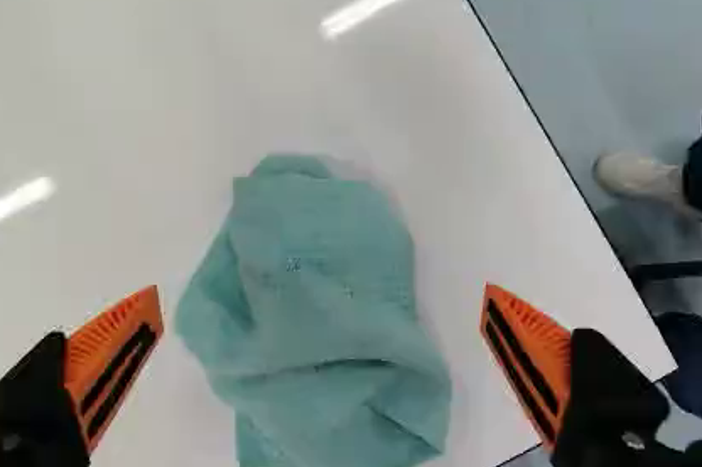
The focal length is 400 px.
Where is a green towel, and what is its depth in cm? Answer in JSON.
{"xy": [324, 343], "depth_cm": 23.4}
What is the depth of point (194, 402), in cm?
30.8
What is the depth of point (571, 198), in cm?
29.9
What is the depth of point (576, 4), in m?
1.044
